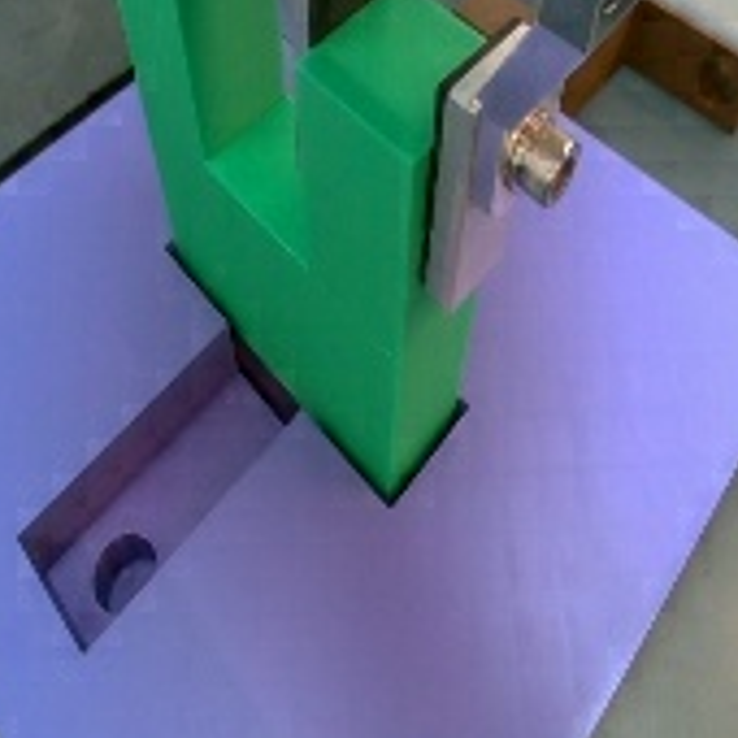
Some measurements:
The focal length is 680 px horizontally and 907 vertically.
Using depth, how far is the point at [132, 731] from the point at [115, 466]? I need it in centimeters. 6
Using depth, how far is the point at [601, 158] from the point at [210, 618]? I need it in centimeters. 17
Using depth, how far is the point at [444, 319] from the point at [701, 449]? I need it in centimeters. 8
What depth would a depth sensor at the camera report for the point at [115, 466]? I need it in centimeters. 20
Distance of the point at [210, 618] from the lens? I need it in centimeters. 17
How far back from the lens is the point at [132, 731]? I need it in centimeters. 16
